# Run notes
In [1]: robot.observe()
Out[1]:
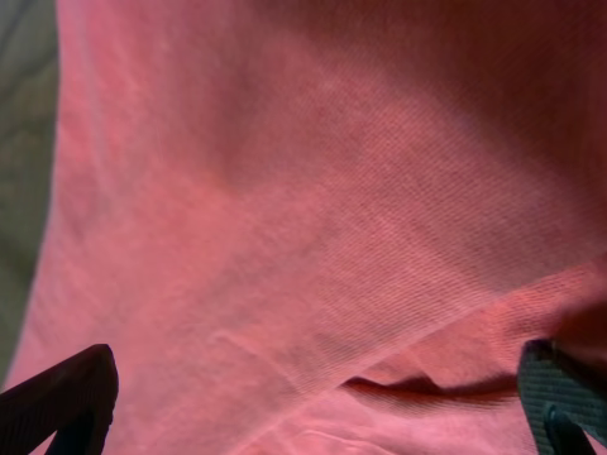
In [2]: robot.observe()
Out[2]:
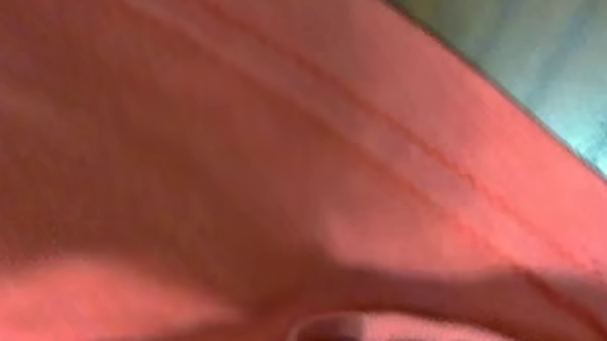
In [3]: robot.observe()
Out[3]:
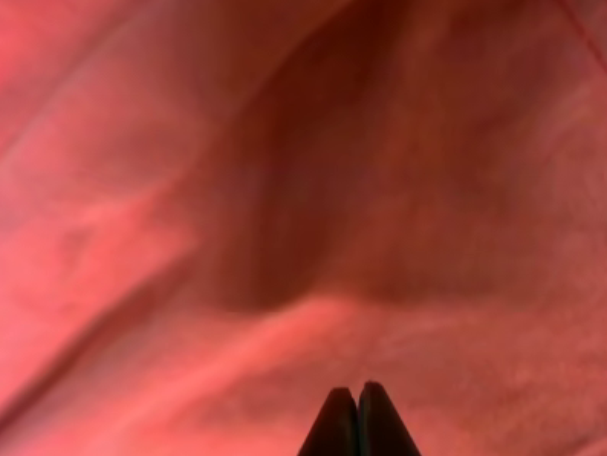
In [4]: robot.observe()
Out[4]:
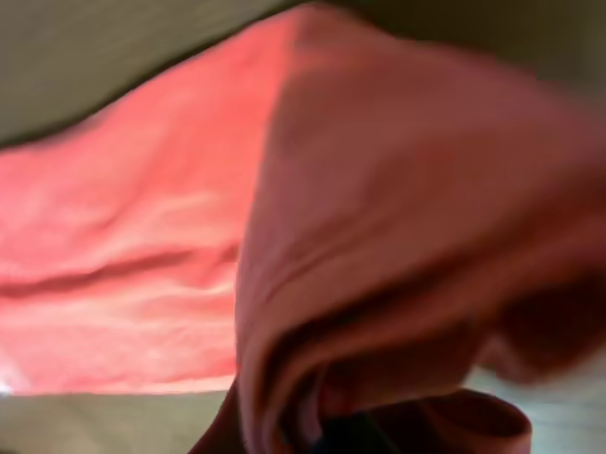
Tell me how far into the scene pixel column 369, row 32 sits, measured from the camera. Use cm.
15 cm
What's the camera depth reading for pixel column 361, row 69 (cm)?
15 cm
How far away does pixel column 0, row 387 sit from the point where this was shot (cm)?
35 cm
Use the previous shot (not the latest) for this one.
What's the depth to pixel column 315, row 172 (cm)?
12 cm
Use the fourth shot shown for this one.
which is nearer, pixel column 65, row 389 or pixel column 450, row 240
pixel column 450, row 240
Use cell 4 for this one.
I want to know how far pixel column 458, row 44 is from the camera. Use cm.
14 cm
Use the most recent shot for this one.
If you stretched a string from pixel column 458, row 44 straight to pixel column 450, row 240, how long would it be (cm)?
7 cm
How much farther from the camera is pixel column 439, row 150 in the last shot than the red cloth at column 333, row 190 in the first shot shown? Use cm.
4 cm
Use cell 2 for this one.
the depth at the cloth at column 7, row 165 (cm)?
10 cm
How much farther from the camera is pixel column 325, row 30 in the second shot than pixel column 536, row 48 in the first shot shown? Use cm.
2 cm
